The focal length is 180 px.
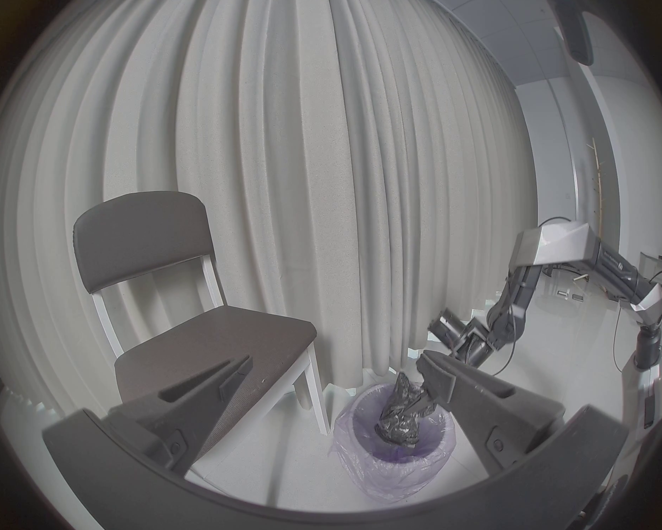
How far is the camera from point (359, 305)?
57.4cm

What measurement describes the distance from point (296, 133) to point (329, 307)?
0.55 metres

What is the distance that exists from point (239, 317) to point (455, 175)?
1.03m

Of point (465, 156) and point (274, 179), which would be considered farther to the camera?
point (465, 156)

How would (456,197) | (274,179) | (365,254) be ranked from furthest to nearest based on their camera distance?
(456,197)
(365,254)
(274,179)

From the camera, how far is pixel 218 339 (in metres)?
0.35

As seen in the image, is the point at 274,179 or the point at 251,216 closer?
the point at 274,179

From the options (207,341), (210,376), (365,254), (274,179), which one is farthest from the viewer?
(365,254)

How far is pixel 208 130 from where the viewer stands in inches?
15.33

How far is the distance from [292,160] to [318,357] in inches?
25.60

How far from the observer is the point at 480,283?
98.3cm

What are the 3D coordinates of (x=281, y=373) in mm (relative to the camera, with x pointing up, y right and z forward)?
(-179, -82, 272)

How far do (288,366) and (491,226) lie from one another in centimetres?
134.9

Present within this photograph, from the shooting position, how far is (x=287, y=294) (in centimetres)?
47.6

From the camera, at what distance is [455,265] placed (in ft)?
2.64

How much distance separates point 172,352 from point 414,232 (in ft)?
2.81

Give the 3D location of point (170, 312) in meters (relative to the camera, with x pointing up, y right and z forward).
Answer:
(-0.144, -0.489, 0.439)

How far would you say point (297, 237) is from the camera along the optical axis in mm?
499

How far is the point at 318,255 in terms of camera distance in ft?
1.87

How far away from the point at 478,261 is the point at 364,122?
3.346 feet

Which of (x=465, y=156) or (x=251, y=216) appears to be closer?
(x=251, y=216)

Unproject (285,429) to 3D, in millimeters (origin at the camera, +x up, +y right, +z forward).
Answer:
(-574, -158, 497)

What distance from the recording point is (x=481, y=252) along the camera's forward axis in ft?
3.06
